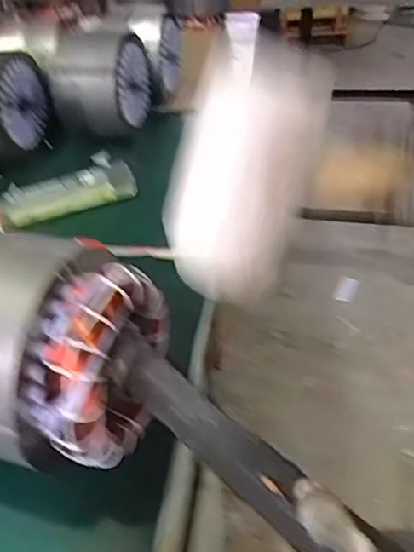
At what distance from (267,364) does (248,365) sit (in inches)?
1.92

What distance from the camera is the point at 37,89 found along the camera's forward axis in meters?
0.813

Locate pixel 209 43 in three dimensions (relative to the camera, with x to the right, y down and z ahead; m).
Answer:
(0.005, -0.570, 1.347)

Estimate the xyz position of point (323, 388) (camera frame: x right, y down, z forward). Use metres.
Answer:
(0.280, 0.272, 1.325)

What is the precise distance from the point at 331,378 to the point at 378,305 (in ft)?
0.857

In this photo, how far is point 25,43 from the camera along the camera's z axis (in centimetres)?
83.3

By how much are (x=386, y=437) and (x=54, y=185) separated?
95.8 cm

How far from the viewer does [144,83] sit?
872mm

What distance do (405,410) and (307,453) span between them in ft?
0.998

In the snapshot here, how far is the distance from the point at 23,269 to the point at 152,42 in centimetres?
63.7

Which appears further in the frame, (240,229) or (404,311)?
(404,311)

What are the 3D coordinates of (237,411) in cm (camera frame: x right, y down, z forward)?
(6.9, 30.9, 124.7)

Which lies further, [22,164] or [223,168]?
[22,164]

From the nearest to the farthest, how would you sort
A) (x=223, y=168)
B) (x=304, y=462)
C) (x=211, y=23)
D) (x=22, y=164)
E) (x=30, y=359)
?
(x=223, y=168) → (x=30, y=359) → (x=22, y=164) → (x=304, y=462) → (x=211, y=23)

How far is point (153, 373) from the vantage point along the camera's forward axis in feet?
1.159

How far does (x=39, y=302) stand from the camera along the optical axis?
0.342 metres

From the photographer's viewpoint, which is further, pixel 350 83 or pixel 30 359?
pixel 350 83

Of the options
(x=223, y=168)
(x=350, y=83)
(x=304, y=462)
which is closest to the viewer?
(x=223, y=168)

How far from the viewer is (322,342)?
1447mm

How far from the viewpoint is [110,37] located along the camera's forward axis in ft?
2.575

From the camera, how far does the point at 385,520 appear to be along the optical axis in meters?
1.079

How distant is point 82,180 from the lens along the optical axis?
67.4 centimetres

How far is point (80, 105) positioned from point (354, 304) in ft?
3.204
